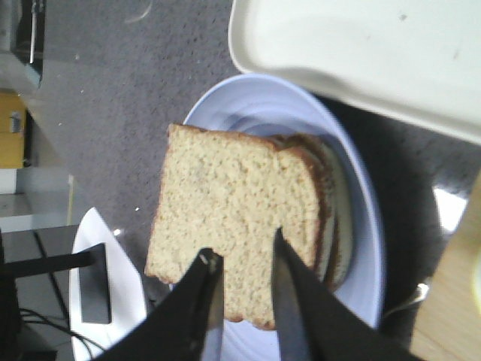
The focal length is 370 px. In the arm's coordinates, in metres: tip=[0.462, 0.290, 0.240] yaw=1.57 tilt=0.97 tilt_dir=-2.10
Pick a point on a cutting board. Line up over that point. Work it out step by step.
Cutting board: at (446, 334)
Spot straight below the gripper: (426, 242)
Offset right in the image ≈ 0.013 m
Offset up in the image ≈ -0.038 m
Image right, in the arm's axes = (cos(yaw), sin(yaw)) = (cos(1.57), sin(1.57)) = (0.001, 1.000)
Image up, in the arm's axes = (-sin(yaw), cos(yaw)) = (-1.000, 0.001)
Move = offset right · image right + offset up · image up = 0.013 · (0.001, 1.000) + (-0.038) · (-1.000, 0.001) = (0.038, 0.013) m
Target = tip + move = (0.462, 0.290) + (0.038, 0.013) = (0.500, 0.303) m
Length of the move = √(0.038² + 0.013²) = 0.040 m
Lined up before the move (within 0.02 m)? 0.040 ≥ 0.02, so no
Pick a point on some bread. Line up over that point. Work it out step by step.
Bread: at (233, 187)
Spot straight below the gripper: (426, 242)
Offset right in the image ≈ -0.088 m
Offset up in the image ≈ 0.030 m
Image right, in the arm's axes = (cos(yaw), sin(yaw)) = (cos(1.57), sin(1.57)) = (0.001, 1.000)
Image up, in the arm's axes = (-sin(yaw), cos(yaw)) = (-1.000, 0.001)
Move = offset right · image right + offset up · image up = -0.088 · (0.001, 1.000) + 0.030 · (-1.000, 0.001) = (-0.030, -0.088) m
Target = tip + move = (0.462, 0.290) + (-0.030, -0.088) = (0.432, 0.202) m
Length of the move = √((-0.030)² + (-0.088)²) = 0.093 m
Lined up before the move (within 0.02 m)? 0.093 ≥ 0.02, so no
